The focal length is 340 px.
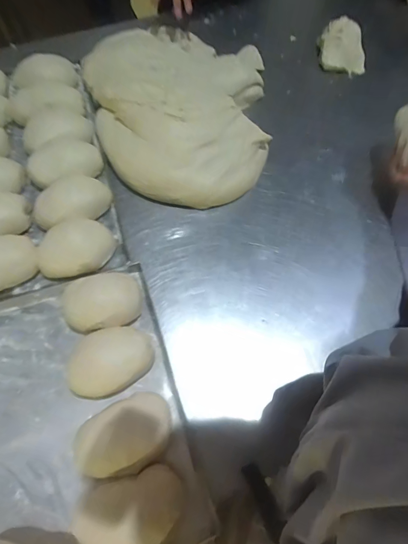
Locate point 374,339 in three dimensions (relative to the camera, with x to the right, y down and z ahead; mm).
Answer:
(174, 69, 344)

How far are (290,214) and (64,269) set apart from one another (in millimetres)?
422

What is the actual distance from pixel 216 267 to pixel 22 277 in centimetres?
32.7

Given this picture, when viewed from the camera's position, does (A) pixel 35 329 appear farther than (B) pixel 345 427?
Yes

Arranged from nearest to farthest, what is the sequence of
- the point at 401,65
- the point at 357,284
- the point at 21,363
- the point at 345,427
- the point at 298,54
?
1. the point at 345,427
2. the point at 21,363
3. the point at 357,284
4. the point at 401,65
5. the point at 298,54

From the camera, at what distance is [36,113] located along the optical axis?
0.719 meters

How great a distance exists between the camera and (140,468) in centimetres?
43.4

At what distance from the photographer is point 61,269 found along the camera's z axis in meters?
0.562

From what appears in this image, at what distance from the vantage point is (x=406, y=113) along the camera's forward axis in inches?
23.77

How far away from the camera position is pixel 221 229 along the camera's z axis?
632mm

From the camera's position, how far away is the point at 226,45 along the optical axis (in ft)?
3.191

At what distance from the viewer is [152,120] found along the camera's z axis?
61.9 centimetres

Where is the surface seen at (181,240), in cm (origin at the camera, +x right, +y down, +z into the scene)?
(-4.1, -5.7, 61.9)

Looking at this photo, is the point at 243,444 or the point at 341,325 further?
the point at 341,325

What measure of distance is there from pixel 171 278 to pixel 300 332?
0.237 meters

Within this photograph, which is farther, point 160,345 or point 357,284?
point 357,284

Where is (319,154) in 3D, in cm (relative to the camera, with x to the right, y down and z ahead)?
(26.0, -26.5, 75.7)

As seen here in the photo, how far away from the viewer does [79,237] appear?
1.879ft

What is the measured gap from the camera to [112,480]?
43.3 cm

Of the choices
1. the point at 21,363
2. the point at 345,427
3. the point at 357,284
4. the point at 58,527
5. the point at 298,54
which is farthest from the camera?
the point at 298,54

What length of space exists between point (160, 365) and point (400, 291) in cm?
42.7

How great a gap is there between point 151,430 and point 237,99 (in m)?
0.697

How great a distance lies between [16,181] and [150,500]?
1.952ft
